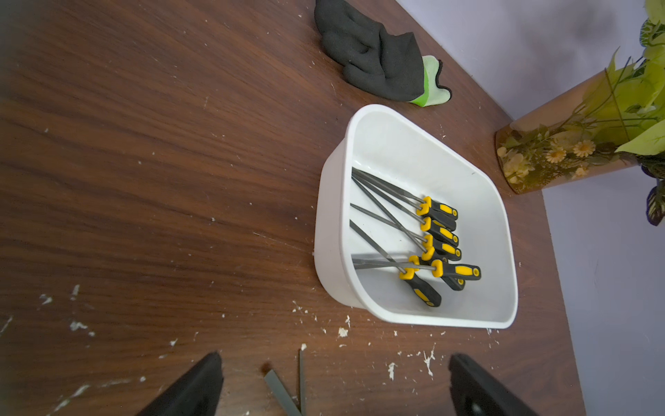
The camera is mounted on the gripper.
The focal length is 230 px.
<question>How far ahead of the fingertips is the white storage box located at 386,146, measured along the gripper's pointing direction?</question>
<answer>18.0 cm</answer>
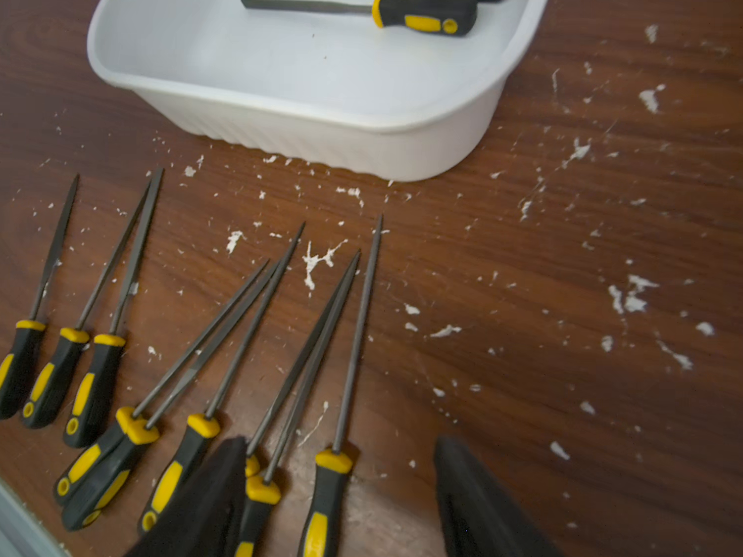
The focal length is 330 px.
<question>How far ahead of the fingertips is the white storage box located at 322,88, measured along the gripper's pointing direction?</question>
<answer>18.7 cm</answer>
